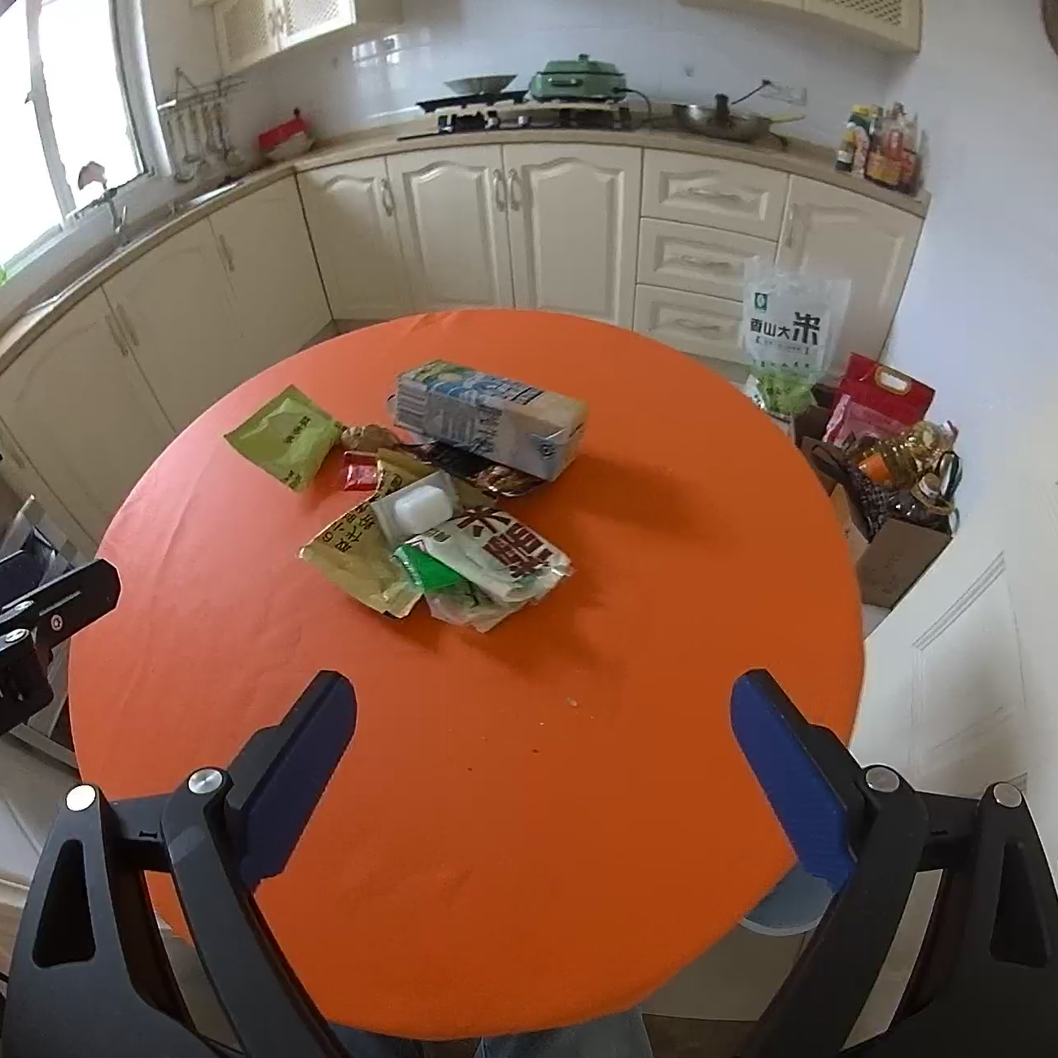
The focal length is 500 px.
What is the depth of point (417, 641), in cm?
24.5
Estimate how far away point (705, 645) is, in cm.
23.6
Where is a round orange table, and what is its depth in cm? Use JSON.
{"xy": [673, 570], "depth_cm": 26.5}
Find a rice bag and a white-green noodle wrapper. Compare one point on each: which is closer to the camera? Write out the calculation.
Rice bag: pixel (790, 325), depth: about 119.2 cm
White-green noodle wrapper: pixel (501, 561), depth: about 25.2 cm
Depths: 25.2 < 119.2
Closer to the camera: white-green noodle wrapper
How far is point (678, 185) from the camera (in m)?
1.080
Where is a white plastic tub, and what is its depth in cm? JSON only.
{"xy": [420, 505], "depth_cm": 26.3}
